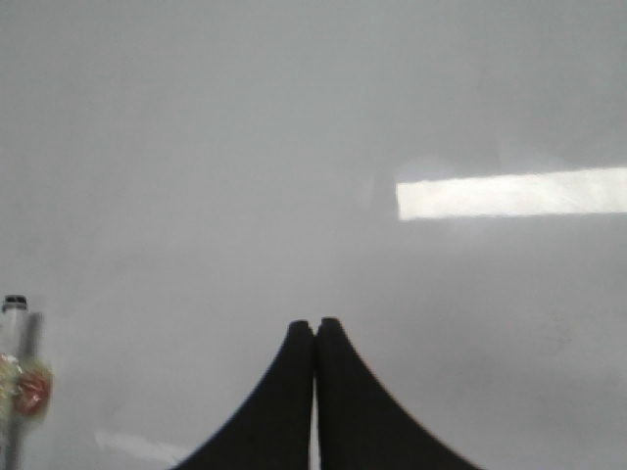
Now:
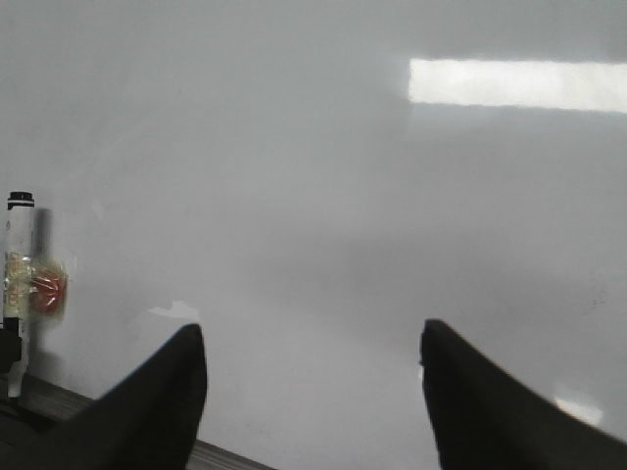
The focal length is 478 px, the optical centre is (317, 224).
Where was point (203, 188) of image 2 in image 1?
[185, 276]
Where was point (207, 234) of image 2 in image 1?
[188, 319]
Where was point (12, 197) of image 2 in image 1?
[6, 300]
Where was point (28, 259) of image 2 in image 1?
[16, 361]
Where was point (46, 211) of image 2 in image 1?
[38, 315]
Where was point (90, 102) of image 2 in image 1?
[86, 211]
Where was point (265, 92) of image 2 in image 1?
[241, 188]
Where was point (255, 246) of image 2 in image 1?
[233, 325]
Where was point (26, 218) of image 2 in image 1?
[18, 321]
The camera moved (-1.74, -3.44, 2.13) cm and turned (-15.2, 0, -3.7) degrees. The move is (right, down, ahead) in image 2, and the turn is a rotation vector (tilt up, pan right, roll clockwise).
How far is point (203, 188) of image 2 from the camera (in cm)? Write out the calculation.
Same point in image 1: (185, 276)
Lens distortion: small
Corrected for the turn = (185, 276) rotated by (15.2, 0, 3.7) degrees = (185, 140)
Disparity in y = 140 - 188 = -48 px
Pixels from centre = 140 - 224 = -84 px
Depth = (focal length * move down - pixels from centre * move ahead) / disparity = (478 * (-3.44) - (-84) * 2.13) / (-48) = (-1644.32 - (-178.92)) / (-48) = -1465.4 / (-48) = 30.5 cm
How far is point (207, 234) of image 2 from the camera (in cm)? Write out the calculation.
Same point in image 1: (188, 319)
Lens distortion: small
Corrected for the turn = (188, 319) rotated by (15.2, 0, 3.7) degrees = (188, 183)
Disparity in y = 183 - 234 = -51 px
Pixels from centre = 183 - 224 = -41 px
Depth = (focal length * move down - pixels from centre * move ahead) / disparity = (478 * (-3.44) - (-41) * 2.13) / (-51) = (-1644.32 - (-87.33)) / (-51) = -1556.99 / (-51) = 30.5 cm
